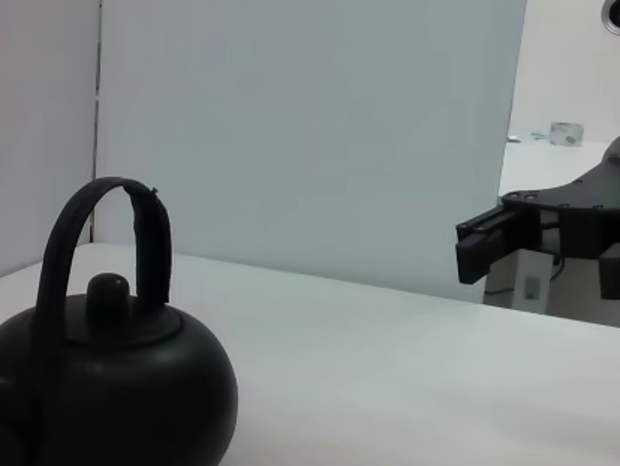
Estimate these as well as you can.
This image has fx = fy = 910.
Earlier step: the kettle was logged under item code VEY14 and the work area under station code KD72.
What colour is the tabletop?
White
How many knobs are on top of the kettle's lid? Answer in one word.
One
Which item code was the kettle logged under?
VEY14
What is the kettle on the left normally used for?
It is used for heating or pouring hot water or tea.
From the camera's point of view, which is nearer: point (x=500, y=41) or the handle located at (x=59, y=259)?
The handle located at (x=59, y=259)
